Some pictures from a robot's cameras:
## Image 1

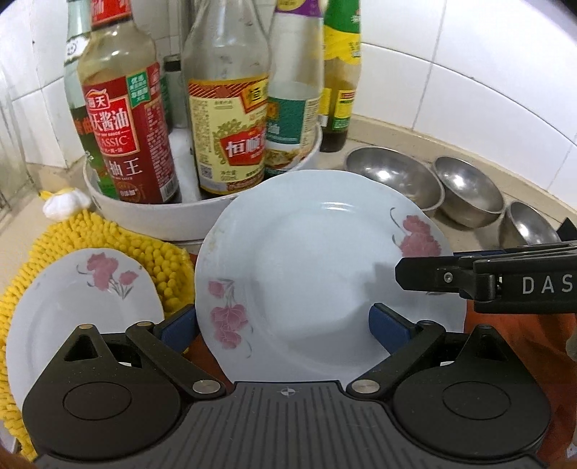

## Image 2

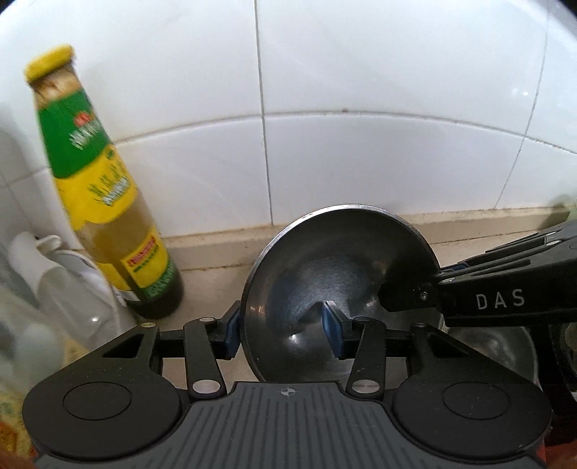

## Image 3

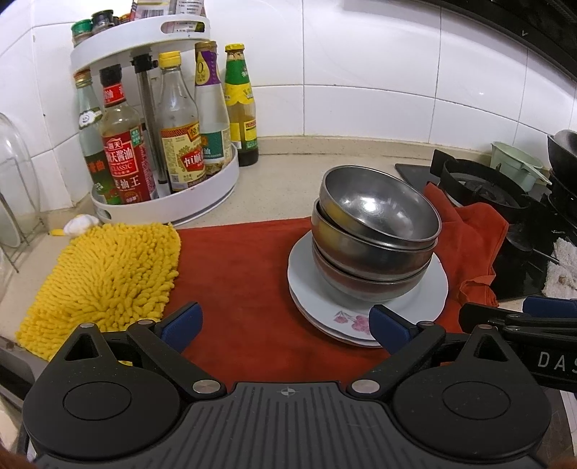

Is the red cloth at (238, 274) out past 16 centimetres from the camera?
Yes.
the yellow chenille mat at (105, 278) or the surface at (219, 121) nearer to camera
The yellow chenille mat at (105, 278).
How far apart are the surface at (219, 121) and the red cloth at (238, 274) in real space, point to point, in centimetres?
24.7 centimetres.
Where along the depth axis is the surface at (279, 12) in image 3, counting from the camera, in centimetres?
41.0 centimetres.
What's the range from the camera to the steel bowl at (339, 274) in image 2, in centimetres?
17.1 centimetres.
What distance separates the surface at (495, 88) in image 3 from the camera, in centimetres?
46.7 centimetres.
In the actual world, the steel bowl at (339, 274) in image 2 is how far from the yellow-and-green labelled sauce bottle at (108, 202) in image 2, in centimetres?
16.3 centimetres.
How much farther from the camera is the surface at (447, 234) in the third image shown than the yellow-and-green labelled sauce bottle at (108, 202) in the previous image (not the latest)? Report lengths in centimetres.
17.2 centimetres.
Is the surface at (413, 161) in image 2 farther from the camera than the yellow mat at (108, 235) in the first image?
Yes.
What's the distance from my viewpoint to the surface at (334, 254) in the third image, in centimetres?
20.6 centimetres.
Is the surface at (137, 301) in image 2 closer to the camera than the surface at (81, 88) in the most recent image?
Yes.
